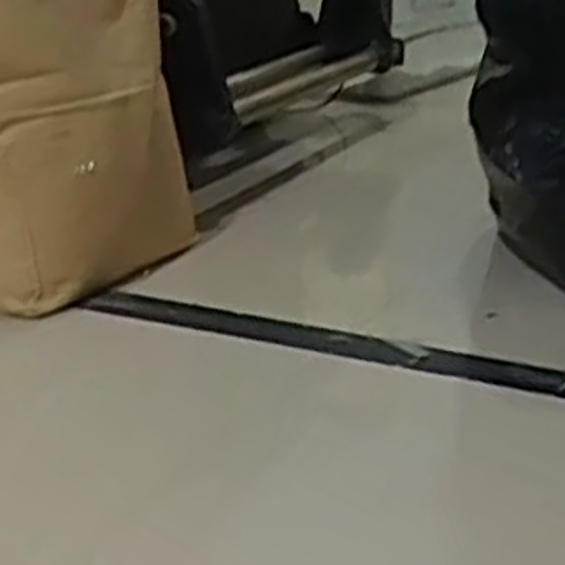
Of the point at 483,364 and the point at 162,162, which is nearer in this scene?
the point at 483,364

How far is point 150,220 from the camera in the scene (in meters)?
1.517

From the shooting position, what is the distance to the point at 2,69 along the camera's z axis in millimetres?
1268

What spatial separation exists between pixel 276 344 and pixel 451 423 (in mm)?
245

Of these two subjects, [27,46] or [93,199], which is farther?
[93,199]

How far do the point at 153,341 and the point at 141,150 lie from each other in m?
0.262

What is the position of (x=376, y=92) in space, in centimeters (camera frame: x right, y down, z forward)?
(21.1, -42.5, 240.3)

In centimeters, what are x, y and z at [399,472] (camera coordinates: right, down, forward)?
(14.6, 23.9, 131.2)

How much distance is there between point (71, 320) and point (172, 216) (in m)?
0.240

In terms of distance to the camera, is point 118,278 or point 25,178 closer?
point 25,178

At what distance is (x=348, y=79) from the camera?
230.1 centimetres

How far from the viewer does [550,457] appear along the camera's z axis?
1154 mm

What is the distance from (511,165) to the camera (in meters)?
1.430

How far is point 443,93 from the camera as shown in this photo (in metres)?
2.595

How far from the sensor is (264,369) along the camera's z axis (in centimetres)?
136.2

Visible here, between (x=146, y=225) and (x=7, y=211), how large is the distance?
9.55 inches

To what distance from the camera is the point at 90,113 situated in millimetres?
1348

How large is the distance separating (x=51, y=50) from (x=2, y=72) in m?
0.065

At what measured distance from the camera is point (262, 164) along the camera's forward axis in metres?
2.255

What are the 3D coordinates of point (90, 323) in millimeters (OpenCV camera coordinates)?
(-254, 55, 1402)

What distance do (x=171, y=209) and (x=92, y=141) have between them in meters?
0.203
